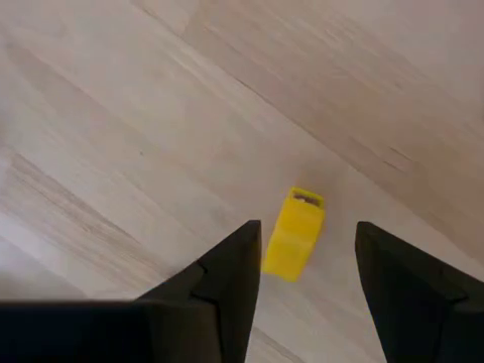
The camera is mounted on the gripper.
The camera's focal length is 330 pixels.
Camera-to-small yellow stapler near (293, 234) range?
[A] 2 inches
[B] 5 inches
[B]
